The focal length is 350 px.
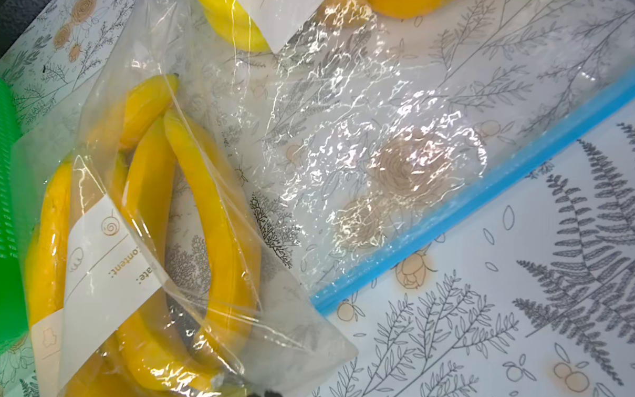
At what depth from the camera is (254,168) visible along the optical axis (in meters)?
0.258

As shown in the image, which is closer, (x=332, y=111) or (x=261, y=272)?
(x=261, y=272)

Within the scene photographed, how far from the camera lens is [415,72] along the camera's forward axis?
246 mm

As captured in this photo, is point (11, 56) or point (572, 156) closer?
point (572, 156)

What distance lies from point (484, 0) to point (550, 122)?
3.34 inches

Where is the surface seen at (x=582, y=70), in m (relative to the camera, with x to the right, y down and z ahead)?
(0.140, -0.064, 0.222)

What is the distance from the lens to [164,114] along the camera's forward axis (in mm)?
250

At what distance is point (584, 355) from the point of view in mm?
187

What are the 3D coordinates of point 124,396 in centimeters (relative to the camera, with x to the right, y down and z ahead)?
(-11.2, 10.7, 18.5)

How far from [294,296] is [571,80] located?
19.1cm

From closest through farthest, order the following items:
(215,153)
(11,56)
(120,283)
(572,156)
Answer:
(120,283)
(572,156)
(215,153)
(11,56)

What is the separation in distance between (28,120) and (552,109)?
47.3 centimetres

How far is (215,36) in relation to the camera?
0.976ft

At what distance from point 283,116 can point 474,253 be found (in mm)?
148

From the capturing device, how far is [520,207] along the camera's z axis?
21.1 cm

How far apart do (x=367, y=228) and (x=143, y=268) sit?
136 mm

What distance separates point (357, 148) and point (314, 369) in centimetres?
13.3

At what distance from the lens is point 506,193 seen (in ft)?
0.703

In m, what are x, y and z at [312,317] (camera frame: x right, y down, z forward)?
(-0.004, 0.069, 0.219)

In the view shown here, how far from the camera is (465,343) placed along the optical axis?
199 millimetres

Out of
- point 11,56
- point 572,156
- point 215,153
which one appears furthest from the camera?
point 11,56

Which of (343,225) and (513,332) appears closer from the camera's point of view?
(513,332)

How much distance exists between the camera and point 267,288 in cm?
22.4
